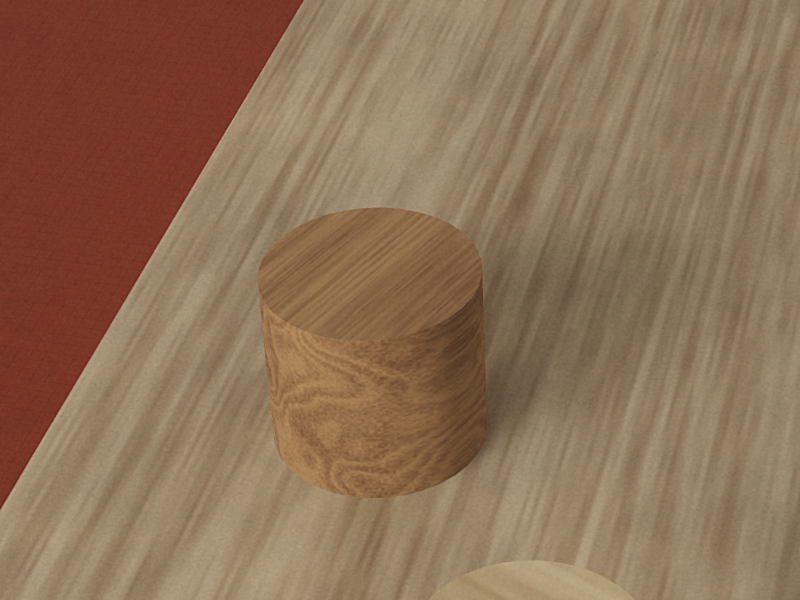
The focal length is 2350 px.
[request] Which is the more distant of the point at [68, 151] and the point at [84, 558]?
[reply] point at [68, 151]
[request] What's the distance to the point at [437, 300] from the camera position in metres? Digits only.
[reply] 0.518
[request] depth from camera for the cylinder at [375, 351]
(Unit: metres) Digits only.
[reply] 0.509
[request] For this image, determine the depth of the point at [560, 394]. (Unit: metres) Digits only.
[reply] 0.561
